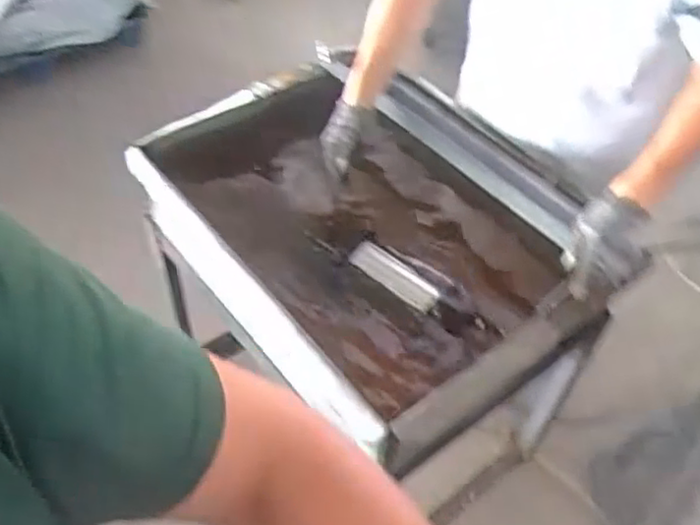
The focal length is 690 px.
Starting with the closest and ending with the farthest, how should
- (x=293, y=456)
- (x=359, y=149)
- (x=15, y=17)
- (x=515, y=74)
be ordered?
(x=293, y=456) < (x=359, y=149) < (x=515, y=74) < (x=15, y=17)

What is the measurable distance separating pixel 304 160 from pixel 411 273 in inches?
11.56

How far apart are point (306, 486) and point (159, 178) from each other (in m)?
0.858

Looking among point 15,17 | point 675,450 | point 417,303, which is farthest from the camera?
point 15,17

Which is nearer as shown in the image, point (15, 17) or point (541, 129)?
point (541, 129)

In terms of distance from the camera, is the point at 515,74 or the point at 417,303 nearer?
the point at 417,303

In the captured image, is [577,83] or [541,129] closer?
[577,83]

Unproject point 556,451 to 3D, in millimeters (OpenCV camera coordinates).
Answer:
(534, 489, 1770)

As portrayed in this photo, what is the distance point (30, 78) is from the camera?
2.234 metres

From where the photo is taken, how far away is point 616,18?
3.895 ft

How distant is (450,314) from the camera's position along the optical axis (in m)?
1.133

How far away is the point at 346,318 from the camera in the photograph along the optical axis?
3.649 ft

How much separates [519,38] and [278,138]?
0.495 m

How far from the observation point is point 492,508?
153.8cm

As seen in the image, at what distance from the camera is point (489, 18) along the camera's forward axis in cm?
126.8

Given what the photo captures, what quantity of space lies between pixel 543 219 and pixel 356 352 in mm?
398

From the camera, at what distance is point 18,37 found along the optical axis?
2.109 metres

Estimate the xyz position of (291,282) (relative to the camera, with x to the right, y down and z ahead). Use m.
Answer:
(-0.097, 0.034, 1.142)

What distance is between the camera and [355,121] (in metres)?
1.181

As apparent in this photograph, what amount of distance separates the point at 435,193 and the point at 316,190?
252 millimetres

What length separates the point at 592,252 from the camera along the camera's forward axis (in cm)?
100.1

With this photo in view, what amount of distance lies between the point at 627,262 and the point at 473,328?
0.256m

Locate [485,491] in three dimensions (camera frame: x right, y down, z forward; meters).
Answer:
(0.312, 0.528, 1.585)
